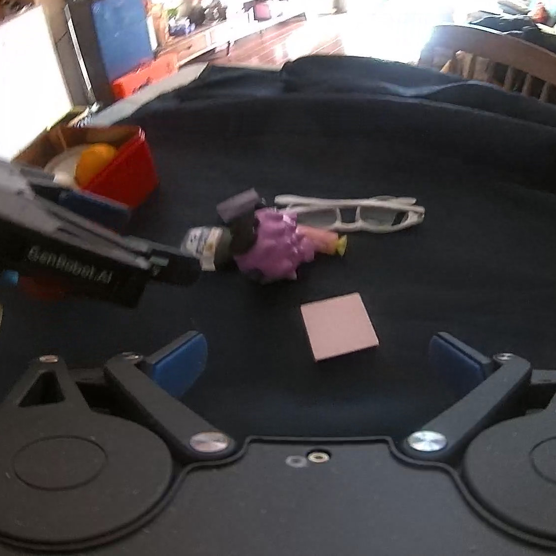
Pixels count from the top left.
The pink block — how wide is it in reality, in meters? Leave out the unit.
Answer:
0.042
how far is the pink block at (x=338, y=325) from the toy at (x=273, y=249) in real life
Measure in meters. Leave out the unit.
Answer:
0.065
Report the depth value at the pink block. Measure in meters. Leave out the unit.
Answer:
0.234
